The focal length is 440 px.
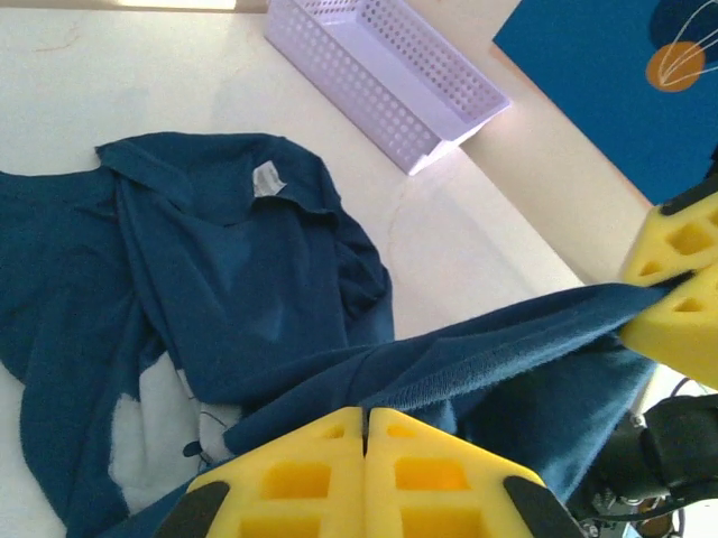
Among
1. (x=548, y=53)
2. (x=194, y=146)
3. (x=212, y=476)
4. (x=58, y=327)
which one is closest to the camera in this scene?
(x=212, y=476)

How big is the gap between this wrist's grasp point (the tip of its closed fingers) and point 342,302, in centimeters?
33.9

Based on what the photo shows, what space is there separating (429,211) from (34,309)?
17.63 inches

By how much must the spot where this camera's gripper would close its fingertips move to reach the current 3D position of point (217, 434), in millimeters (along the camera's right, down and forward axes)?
(-101, 81, 213)

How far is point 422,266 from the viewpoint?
20.99 inches

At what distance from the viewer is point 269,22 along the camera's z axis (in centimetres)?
62.7

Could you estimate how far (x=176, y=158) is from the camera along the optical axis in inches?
16.76

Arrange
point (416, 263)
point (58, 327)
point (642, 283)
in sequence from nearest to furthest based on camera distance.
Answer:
point (642, 283) → point (58, 327) → point (416, 263)

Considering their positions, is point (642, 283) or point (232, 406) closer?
point (642, 283)

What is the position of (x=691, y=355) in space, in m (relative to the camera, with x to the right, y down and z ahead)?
(0.095, 0.025, 0.124)

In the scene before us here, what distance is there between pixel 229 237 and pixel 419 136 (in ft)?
0.985

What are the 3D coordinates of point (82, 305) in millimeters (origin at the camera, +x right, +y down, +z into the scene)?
(-205, 27, 324)

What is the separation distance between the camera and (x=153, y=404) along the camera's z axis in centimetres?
29.9

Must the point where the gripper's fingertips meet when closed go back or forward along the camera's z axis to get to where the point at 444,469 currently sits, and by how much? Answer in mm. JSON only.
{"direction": "back", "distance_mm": 22}

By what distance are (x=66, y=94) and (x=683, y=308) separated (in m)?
0.527

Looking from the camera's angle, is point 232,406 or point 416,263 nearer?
point 232,406

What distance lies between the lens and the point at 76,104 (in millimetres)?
434

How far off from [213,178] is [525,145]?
524 mm

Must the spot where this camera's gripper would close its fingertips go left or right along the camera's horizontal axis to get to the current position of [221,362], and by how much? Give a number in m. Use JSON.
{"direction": "left", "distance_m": 0.104}

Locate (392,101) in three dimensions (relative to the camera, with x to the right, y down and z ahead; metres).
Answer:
(0.042, -0.217, 0.572)

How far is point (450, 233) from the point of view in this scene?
23.27 inches

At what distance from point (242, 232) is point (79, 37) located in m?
0.309

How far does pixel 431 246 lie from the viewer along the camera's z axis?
561 mm

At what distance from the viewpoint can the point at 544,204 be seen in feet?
2.446

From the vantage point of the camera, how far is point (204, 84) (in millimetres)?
533

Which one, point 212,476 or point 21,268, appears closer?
point 212,476

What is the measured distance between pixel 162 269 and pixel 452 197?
0.425 metres
